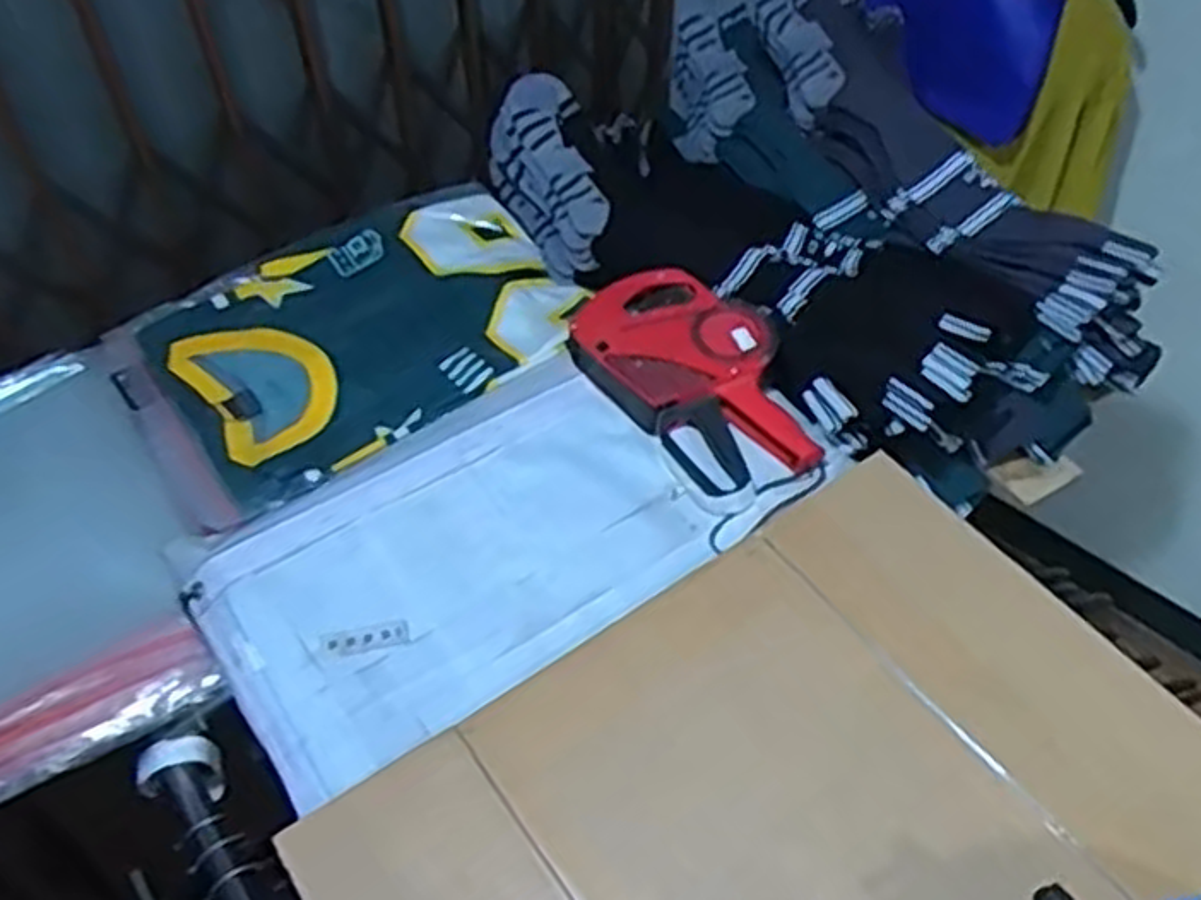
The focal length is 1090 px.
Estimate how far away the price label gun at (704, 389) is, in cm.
87.6
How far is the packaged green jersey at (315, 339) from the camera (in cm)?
98.3
